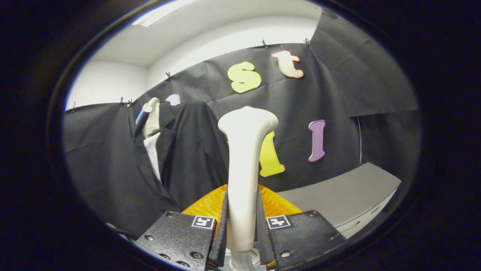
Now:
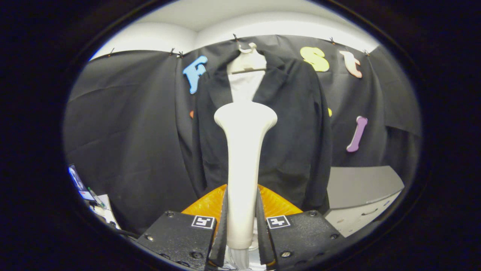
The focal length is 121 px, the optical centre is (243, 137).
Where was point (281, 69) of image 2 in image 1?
[169, 127]
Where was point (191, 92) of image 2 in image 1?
hidden
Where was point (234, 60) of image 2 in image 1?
[145, 123]
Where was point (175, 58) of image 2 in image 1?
[126, 107]
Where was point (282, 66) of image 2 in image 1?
[170, 124]
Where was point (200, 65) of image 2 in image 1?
hidden
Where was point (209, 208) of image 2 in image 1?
on the gripper
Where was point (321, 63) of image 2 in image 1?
[252, 78]
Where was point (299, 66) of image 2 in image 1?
[186, 115]
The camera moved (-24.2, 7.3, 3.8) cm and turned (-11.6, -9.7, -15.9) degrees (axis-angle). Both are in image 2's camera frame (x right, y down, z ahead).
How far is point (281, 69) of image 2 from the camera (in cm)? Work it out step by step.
Same point in image 1: (169, 127)
Lens distortion: too large to triangulate
Estimated depth ≈ 27.5 cm
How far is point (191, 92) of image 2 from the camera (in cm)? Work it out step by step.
Same point in image 1: hidden, so can't triangulate
Estimated depth ≈ 86.3 cm
